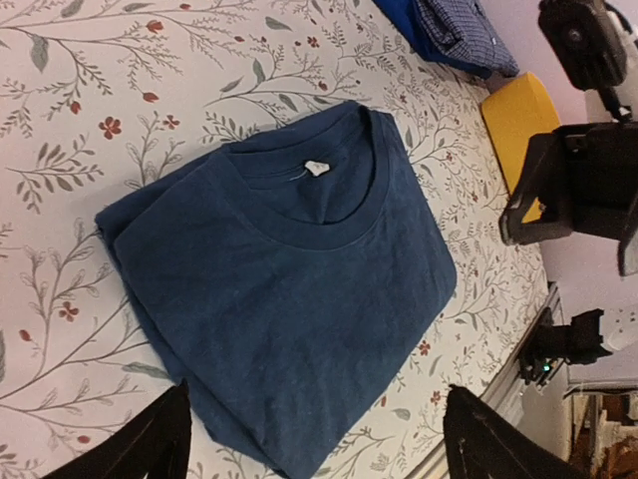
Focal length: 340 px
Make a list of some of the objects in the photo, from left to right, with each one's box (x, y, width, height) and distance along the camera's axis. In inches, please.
folded navy blue cloth: [96, 102, 361, 377]; 9.2 in
folded navy blue cloth: [374, 0, 117, 79]; 17.0 in
folded navy blue cloth: [414, 0, 105, 77]; 15.6 in
yellow box: [481, 73, 79, 150]; 19.0 in

